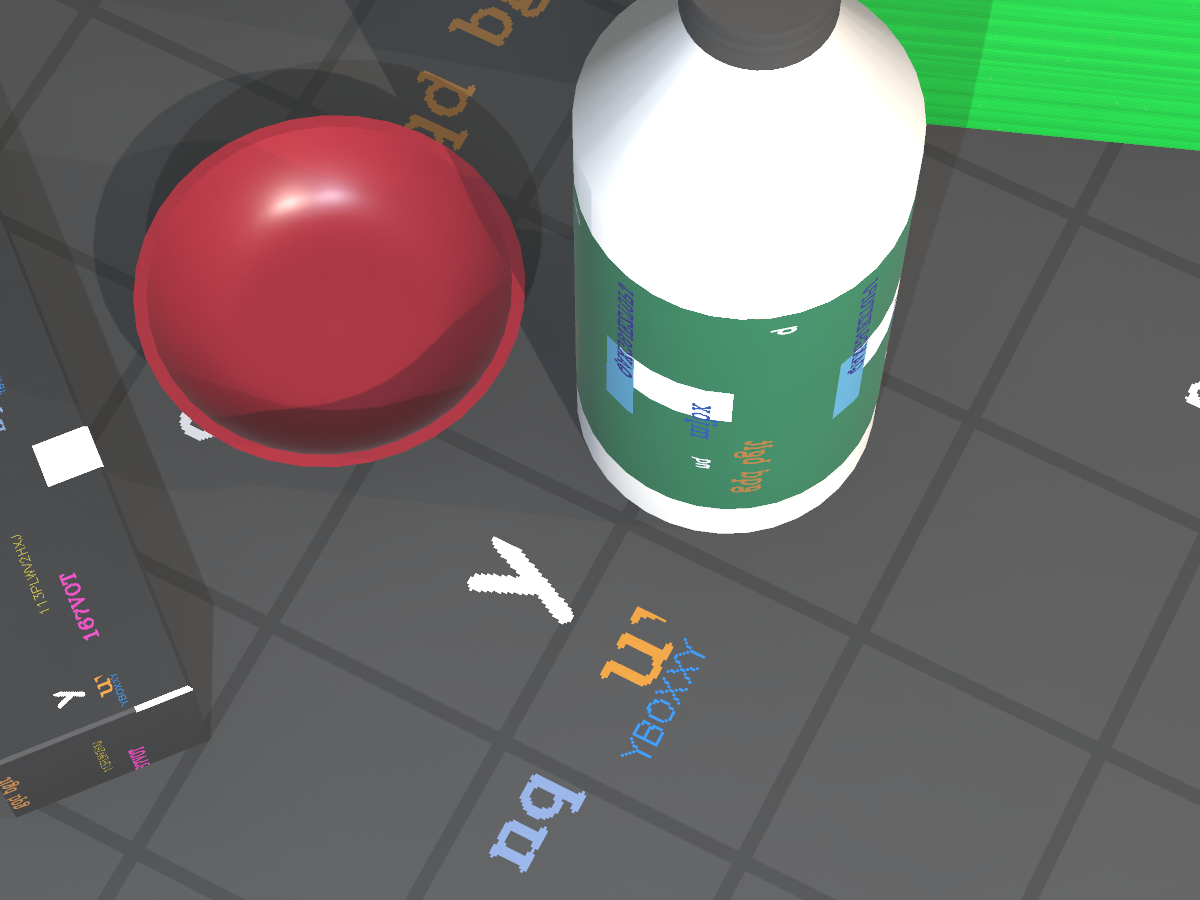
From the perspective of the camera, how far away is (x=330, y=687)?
2.442ft

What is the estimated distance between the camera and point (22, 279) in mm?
744

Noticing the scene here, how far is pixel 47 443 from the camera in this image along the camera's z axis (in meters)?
0.728

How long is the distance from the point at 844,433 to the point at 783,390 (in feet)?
0.154

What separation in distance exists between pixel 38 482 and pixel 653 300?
153mm

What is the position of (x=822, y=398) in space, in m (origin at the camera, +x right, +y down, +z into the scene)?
(0.047, -0.011, 0.702)

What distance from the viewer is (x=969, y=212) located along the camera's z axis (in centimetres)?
79.2

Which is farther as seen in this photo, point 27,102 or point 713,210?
point 27,102

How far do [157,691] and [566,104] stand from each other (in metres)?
0.188

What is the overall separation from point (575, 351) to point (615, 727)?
0.093 meters

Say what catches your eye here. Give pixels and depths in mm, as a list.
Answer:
- bowl [329, 291]: 779 mm

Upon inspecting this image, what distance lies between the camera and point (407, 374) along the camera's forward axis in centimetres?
77.0

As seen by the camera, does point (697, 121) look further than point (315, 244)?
No

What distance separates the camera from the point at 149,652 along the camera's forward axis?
709 millimetres

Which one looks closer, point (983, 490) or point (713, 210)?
point (713, 210)

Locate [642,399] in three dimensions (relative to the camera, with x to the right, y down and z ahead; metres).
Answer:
(0.009, -0.011, 0.706)

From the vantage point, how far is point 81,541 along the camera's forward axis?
0.719m

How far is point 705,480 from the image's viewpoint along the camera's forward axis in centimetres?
73.1
